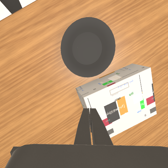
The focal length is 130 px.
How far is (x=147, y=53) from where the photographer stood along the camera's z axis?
0.481 metres

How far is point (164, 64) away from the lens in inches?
20.45

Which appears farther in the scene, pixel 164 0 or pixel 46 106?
pixel 164 0

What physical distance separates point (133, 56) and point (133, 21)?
11.1 cm

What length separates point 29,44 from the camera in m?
0.350

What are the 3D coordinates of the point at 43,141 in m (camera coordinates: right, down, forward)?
(-0.138, 0.196, 0.447)

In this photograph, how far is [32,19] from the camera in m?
0.337

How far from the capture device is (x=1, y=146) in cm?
40.4

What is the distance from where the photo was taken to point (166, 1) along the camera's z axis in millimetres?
447

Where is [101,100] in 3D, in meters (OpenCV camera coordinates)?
(0.049, 0.047, 0.374)

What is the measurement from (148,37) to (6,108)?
0.507 meters

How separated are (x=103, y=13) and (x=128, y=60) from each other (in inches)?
6.80

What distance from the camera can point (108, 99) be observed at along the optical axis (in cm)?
38.0

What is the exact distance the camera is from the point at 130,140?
1.902 feet

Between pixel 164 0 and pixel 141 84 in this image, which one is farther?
pixel 164 0

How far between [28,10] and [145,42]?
378 mm
